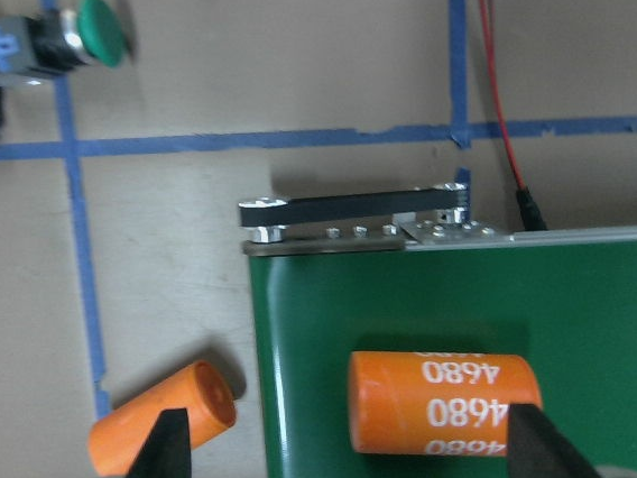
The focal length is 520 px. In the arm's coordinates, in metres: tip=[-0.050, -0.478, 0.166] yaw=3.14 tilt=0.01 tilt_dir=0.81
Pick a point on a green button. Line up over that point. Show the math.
Green button: pixel (100, 29)
Going straight down, the gripper lands at: (331, 320)
Gap right in the picture ≈ -0.119 m
Gap up in the picture ≈ 0.152 m
Picture right, in the arm's axes = (cos(yaw), sin(yaw)) = (cos(3.14), sin(3.14)) = (-1.000, 0.002)
Picture up, in the arm's axes = (-sin(yaw), cos(yaw)) = (-0.002, -1.000)
Move = gap right × picture right + gap up × picture up = -0.119 × (-1.000, 0.002) + 0.152 × (-0.002, -1.000) = (0.119, -0.152) m
Target = tip + move = (-0.050, -0.478) + (0.119, -0.152) = (0.069, -0.630) m
Distance to move = √(0.119² + (-0.152)²) = 0.193 m
Lined up before the move (within 0.02 m)? 0.193 ≥ 0.02, so no
